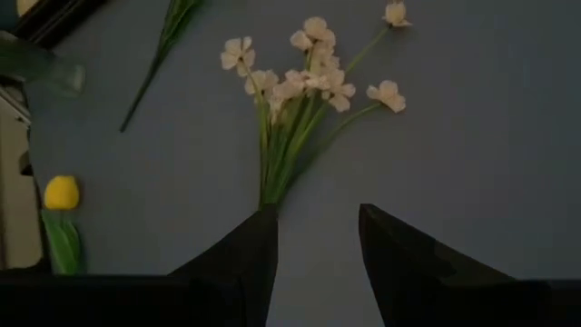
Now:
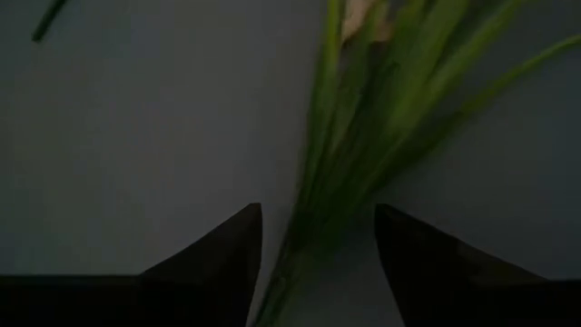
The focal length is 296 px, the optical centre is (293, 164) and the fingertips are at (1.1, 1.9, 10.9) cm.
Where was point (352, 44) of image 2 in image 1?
[273, 128]
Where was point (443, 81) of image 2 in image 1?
[301, 140]
